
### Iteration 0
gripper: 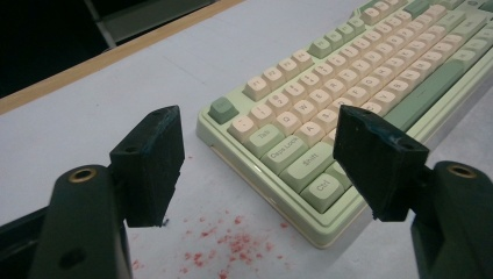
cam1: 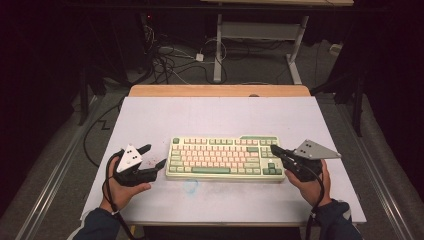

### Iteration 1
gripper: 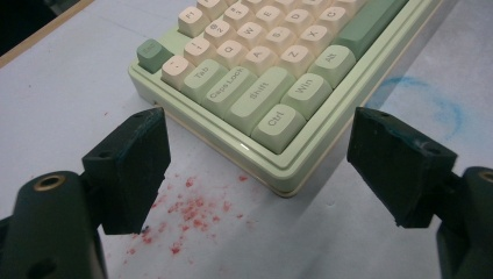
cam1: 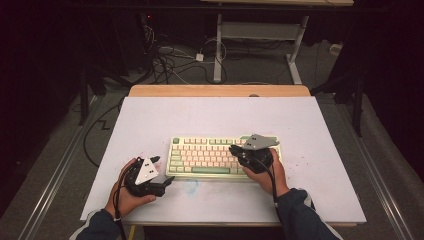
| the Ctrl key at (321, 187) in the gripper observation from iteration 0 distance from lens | 15.4 centimetres |
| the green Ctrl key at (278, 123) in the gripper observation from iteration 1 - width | 1.6 centimetres |
